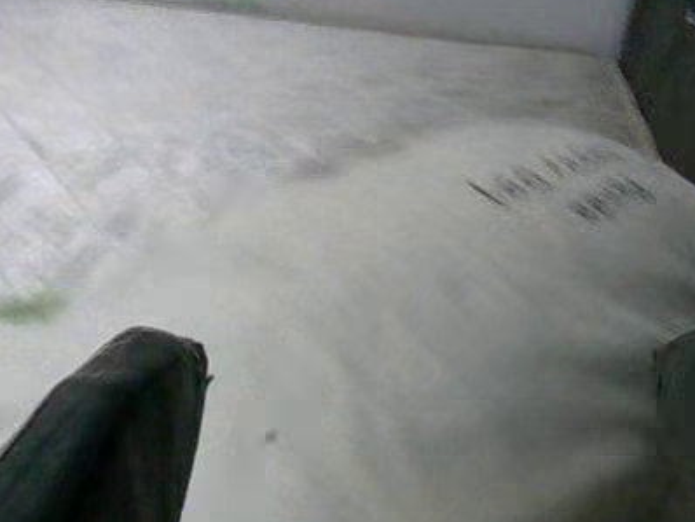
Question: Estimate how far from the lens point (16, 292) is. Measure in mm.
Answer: Maybe 594 millimeters.

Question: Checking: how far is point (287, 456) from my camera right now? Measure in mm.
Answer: Maybe 256 millimeters.

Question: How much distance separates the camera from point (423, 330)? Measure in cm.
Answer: I'd say 31.2 centimeters.

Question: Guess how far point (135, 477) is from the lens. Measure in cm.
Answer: 7.6 centimeters, roughly.

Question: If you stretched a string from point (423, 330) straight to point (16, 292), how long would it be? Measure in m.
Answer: Close to 0.414 meters.

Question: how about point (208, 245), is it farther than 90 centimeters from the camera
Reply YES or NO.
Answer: NO.

